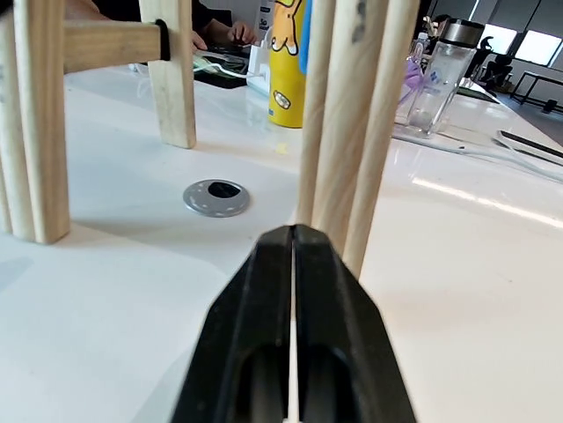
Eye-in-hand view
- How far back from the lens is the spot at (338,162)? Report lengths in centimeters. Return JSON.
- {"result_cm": 11.3}
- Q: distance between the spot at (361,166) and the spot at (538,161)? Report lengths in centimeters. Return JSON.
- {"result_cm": 59.5}
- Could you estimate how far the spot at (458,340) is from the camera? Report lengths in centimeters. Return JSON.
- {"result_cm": 16.5}
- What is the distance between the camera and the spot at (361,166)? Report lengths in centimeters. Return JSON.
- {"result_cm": 11.3}
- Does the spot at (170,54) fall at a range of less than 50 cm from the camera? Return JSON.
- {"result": true}
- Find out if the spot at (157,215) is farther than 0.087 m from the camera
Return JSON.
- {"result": true}
